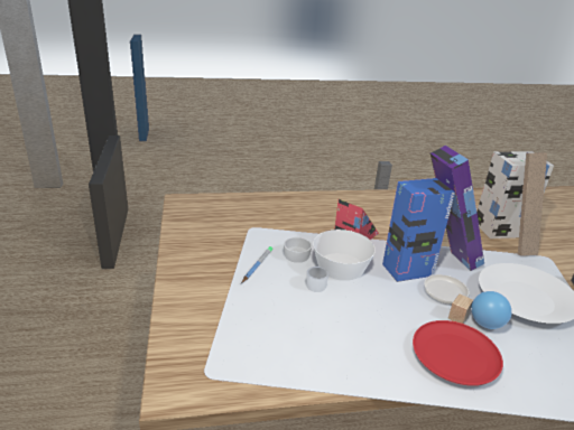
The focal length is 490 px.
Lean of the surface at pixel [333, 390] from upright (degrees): 86
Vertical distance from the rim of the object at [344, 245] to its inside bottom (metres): 0.047
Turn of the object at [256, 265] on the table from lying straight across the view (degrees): 67
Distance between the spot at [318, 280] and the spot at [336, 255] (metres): 0.133
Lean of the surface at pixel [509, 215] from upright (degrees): 0
